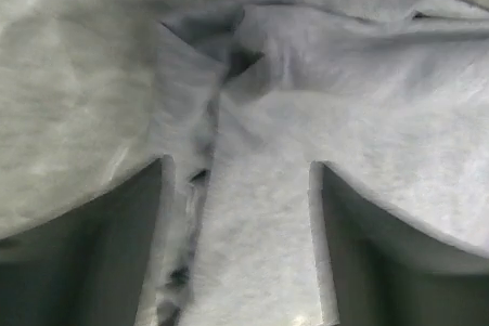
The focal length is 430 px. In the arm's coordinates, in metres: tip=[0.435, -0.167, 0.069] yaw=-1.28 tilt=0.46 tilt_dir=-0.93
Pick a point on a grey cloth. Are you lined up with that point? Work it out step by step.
Grey cloth: pixel (426, 94)
Spot straight below the gripper: (204, 104)
Error right in the image ≈ 0.099 m
Error up in the image ≈ -0.010 m (measured in the arm's xy plane; from this camera angle, the point appears above the landing spot)
Image right, in the arm's axes = (cos(yaw), sin(yaw)) = (cos(-1.28), sin(-1.28)) = (0.287, -0.958)
Image up, in the arm's axes = (-sin(yaw), cos(yaw)) = (0.958, 0.287)
Move = error right × image right + error up × image up = 0.099 × (0.287, -0.958) + (-0.010) × (0.958, 0.287) = (0.019, -0.098) m
Goal = tip + move = (0.435, -0.167) + (0.019, -0.098) = (0.454, -0.265) m
Distance to move = √(0.019² + (-0.098)²) = 0.100 m
Lined up (within 0.02 m)? 0.100 ≥ 0.02, so no
